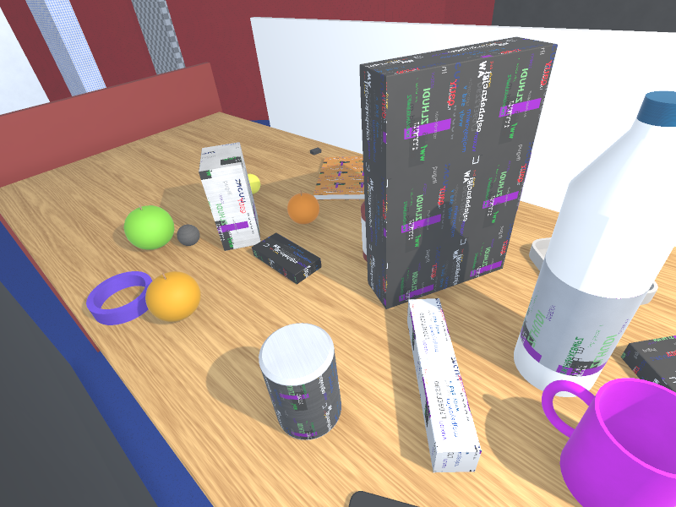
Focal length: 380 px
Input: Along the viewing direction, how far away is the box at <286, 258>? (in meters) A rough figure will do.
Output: Approximately 0.63 metres.
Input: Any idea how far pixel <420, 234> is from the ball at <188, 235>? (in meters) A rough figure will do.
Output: About 0.43 metres, straight-line.
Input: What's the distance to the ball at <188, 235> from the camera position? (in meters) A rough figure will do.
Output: I'd say 0.69 metres.
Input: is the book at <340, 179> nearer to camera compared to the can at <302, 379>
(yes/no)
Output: No.
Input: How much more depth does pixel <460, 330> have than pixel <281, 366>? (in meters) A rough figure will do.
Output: About 0.15 metres.
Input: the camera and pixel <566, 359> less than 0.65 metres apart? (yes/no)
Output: Yes.
